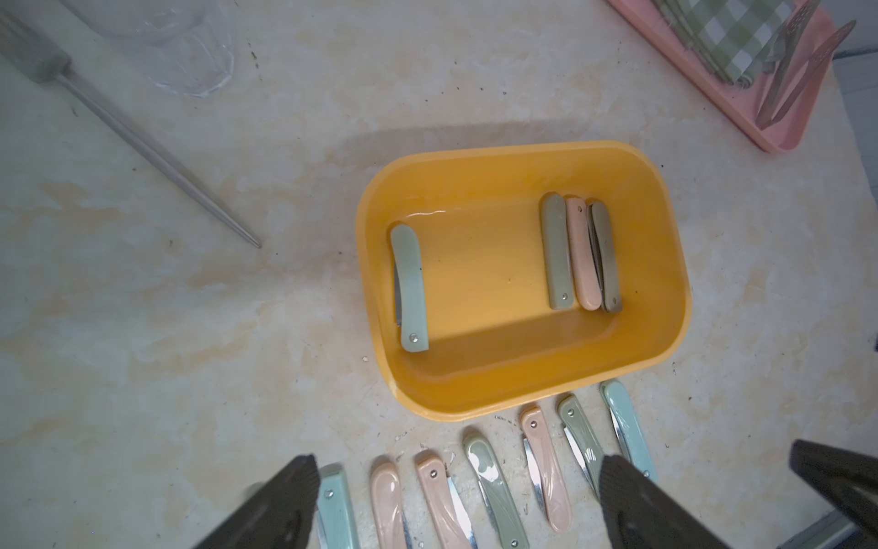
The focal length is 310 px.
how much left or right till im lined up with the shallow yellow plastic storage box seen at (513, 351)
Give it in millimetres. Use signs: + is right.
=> +60
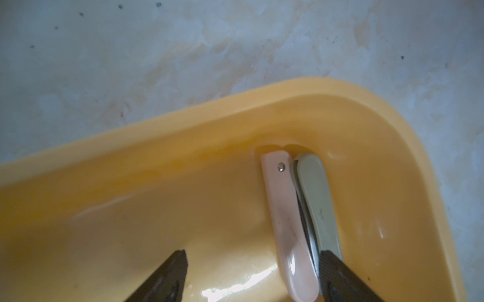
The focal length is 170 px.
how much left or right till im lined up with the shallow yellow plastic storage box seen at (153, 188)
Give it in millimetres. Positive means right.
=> -53
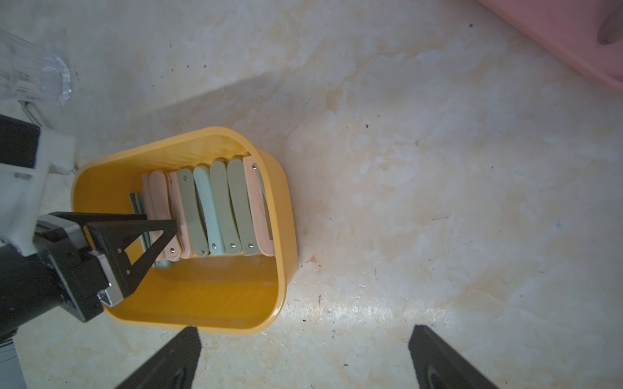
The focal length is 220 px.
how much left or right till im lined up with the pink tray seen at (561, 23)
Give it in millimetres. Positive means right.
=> +159
